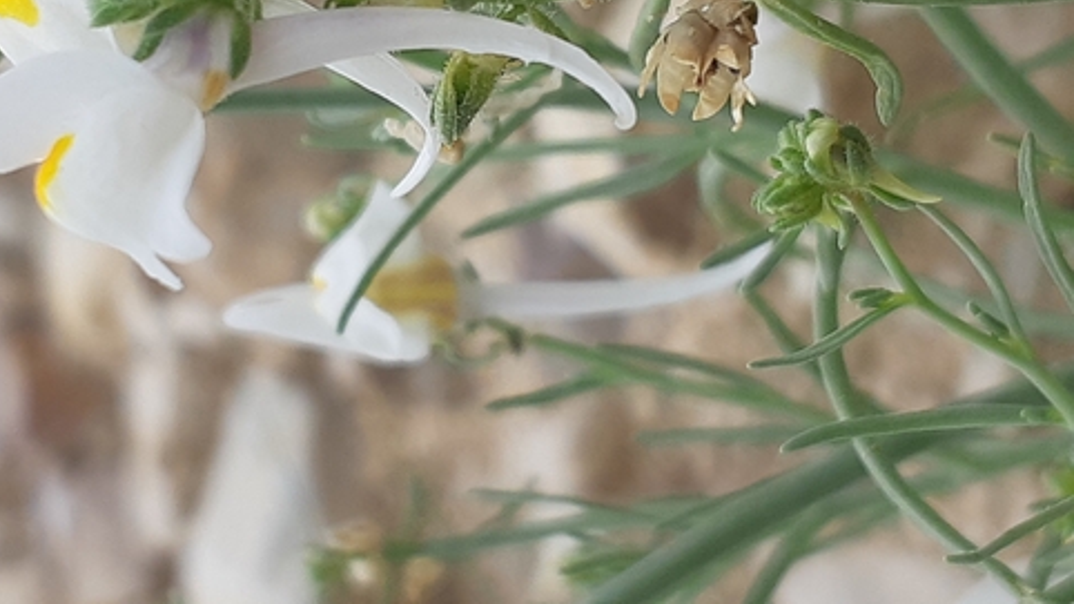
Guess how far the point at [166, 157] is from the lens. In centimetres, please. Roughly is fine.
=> 6
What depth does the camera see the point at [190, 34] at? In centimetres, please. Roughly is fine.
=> 5
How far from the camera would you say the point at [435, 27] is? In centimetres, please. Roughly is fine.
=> 5
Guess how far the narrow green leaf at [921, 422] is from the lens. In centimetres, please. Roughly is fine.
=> 6
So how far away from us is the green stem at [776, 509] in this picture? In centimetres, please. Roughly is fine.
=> 7
